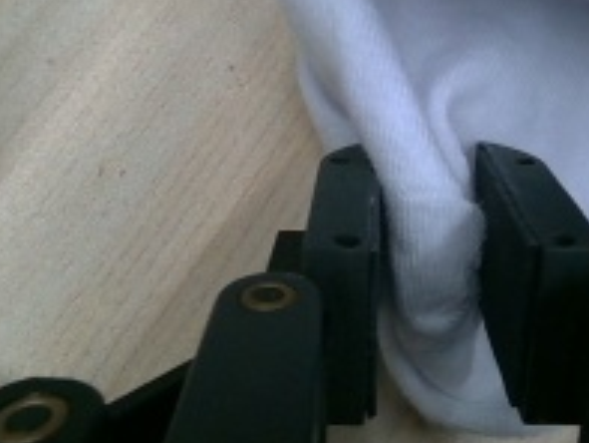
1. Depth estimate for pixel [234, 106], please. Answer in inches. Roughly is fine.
The range from the camera to pixel [234, 106] is 4 in.
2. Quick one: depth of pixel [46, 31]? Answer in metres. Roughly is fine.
Pixel [46, 31] has a depth from the camera of 0.11 m.
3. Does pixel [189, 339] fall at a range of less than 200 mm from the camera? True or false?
true
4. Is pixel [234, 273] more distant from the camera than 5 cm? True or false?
true
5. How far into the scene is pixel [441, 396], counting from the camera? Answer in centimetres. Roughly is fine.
Pixel [441, 396] is at a depth of 9 cm.
